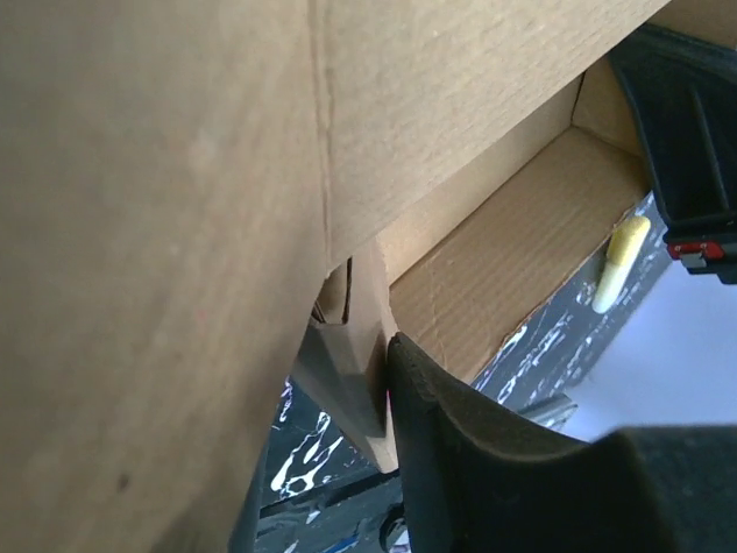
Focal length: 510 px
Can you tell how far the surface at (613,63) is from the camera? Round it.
Around 20 centimeters.
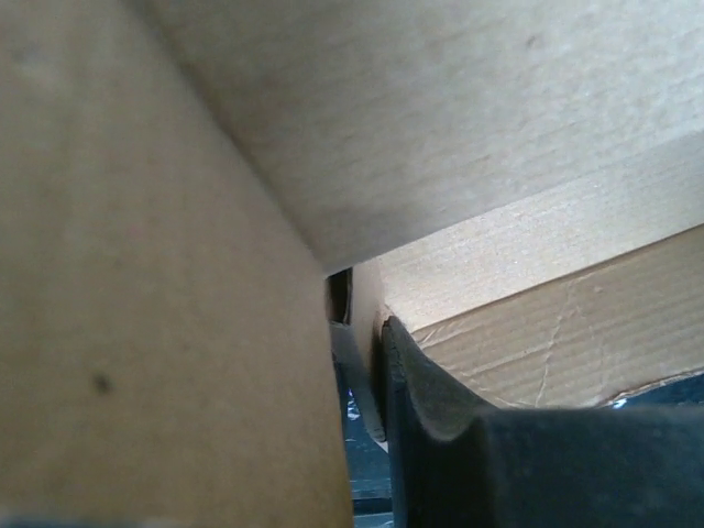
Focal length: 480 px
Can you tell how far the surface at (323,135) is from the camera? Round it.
Around 9 centimeters.
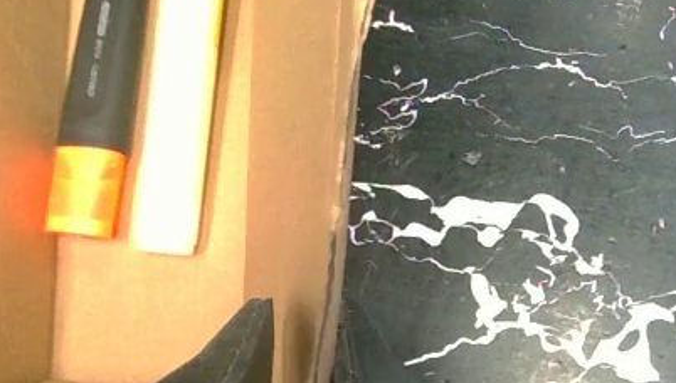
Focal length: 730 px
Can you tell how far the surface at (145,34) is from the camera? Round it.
Around 29 centimeters.
